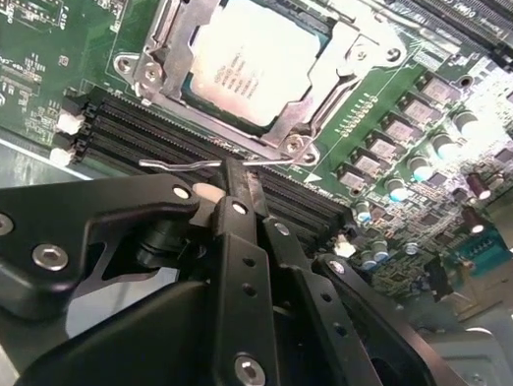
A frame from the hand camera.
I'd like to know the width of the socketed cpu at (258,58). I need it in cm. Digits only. 5.0
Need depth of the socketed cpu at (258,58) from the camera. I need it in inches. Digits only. 6.0
